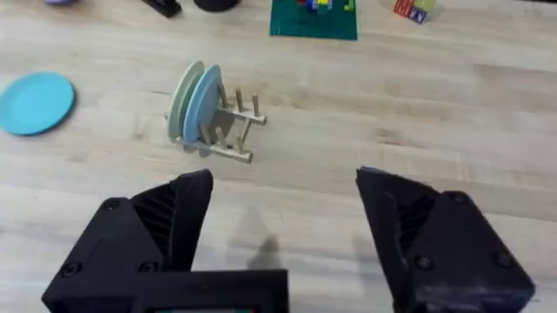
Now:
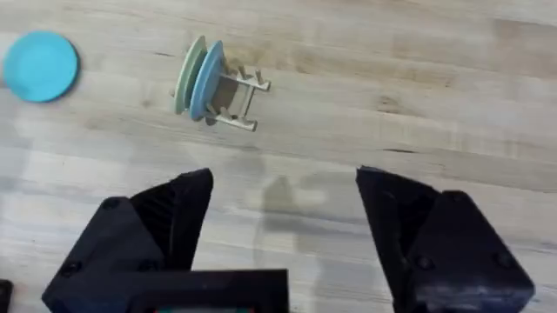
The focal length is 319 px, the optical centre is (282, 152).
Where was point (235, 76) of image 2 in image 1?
[231, 109]
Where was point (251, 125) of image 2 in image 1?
[247, 154]
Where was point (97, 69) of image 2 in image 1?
[92, 105]
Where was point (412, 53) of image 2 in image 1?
[404, 91]
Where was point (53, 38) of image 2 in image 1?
[54, 78]
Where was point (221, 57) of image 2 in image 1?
[218, 83]
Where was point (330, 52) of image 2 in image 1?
[325, 91]
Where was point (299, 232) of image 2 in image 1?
[301, 274]
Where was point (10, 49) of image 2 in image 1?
[9, 87]
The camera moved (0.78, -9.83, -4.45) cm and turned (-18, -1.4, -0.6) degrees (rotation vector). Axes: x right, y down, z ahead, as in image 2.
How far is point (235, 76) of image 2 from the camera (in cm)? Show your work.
Same point in image 1: (231, 109)
Lens distortion: small
With the camera's turn undone = (231, 109) rotated by (18, 1.4, 0.6) degrees = (235, -2)
Parallax in y = -2 - 76 = -78 px
Pixels from centre = -2 - 152 = -154 px
Depth = (focal length · move down - pixels from centre · move ahead) / parallax = (319 · (-9.83) - (-154) · (-4.45)) / (-78) = (-3135.77 - 685.3) / (-78) = -3821.07 / (-78) = 49.0 cm
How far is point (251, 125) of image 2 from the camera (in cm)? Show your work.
Same point in image 1: (247, 154)
Lens distortion: small
With the camera's turn undone = (247, 154) rotated by (18, 1.4, 0.6) degrees = (254, 50)
Parallax in y = 50 - 125 = -75 px
Pixels from centre = 50 - 152 = -102 px
Depth = (focal length · move down - pixels from centre · move ahead) / parallax = (319 · (-9.83) - (-102) · (-4.45)) / (-75) = (-3135.77 - 453.9) / (-75) = -3589.67 / (-75) = 47.9 cm
